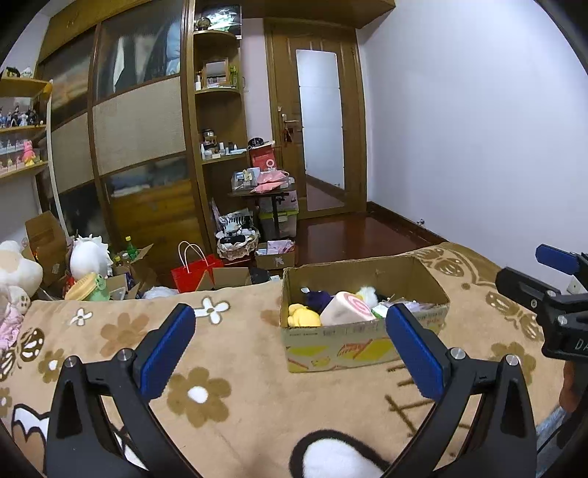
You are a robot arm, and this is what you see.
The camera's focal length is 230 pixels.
### What's the 3D distance the yellow plush located at (303, 316) to the door located at (320, 121) (cm)?
197.9 cm

### what is the distance from camera to the spot at pixel (398, 93) minus the distance to the cardboard box located at (353, 346)
I need it in cm.
114.7 cm

### I'd like the distance from the camera to the red bag located at (195, 270). I need it in cm.
90.9 cm

### Along the viewing direction, how far away is the pink swirl roll plush located at (347, 311) (cm)?
28.7 cm

### Taking depth into account, what's the distance between the spot at pixel (175, 354) and the red bag located at (195, 270) (cm)?
91.0 cm

### please estimate depth for the door located at (320, 121)
I need it in cm.
188.0 cm

### Estimate the camera's range to the tan flowered blanket located at (239, 360). I need it in cm.
33.7 cm

### what depth is the yellow plush located at (303, 316) at
I need it in cm.
33.3 cm

